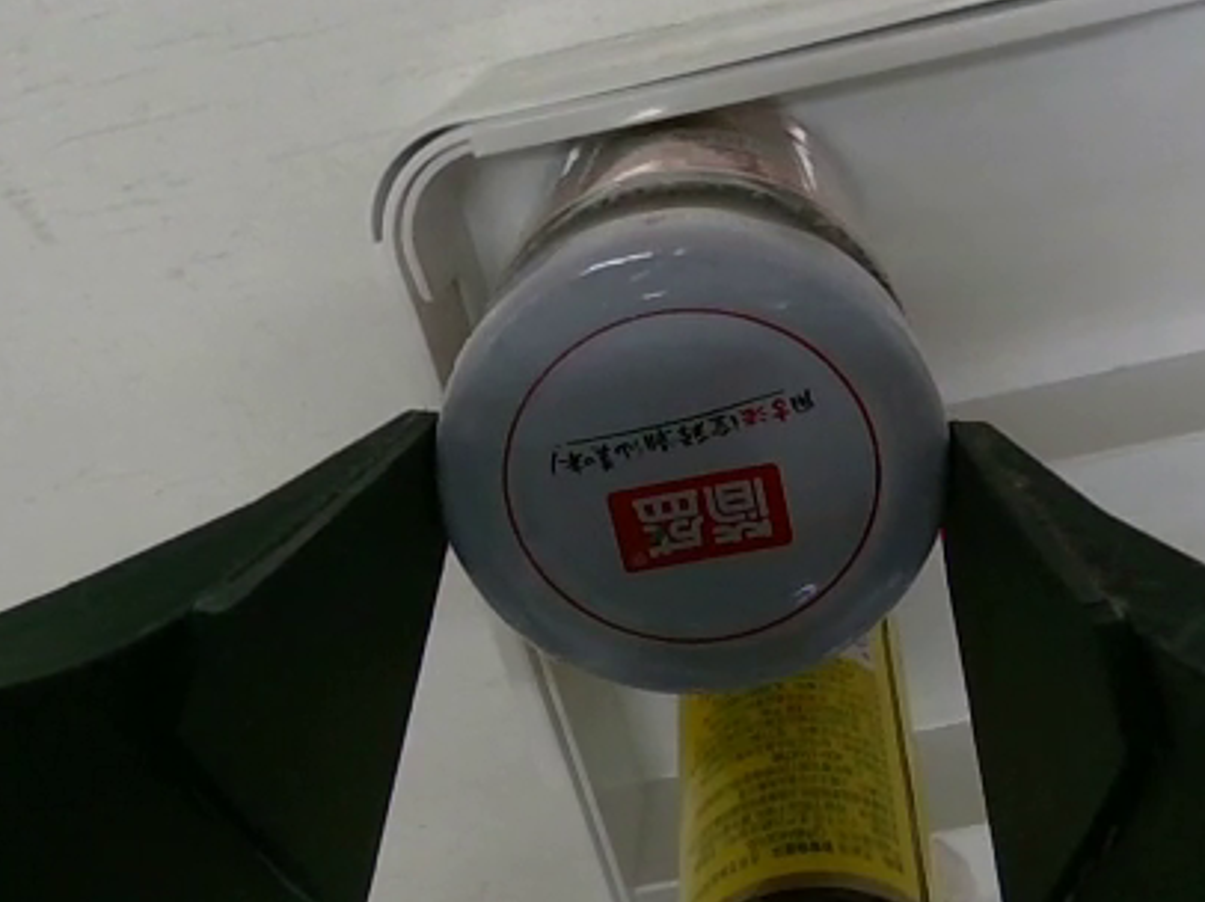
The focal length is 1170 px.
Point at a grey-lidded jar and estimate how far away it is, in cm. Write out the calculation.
Position in the image: (693, 428)
Endpoints: (450, 527), (894, 305)
Size in the image = √((894 - 450)² + (527 - 305)²) = 496 px
Real size ≈ 5.8 cm
Depth = focal length · real size / size in the image = 1170 · 5.8 / 496 = 13.7 cm
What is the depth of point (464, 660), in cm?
26.9
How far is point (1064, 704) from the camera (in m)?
0.092
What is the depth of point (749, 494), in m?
0.134
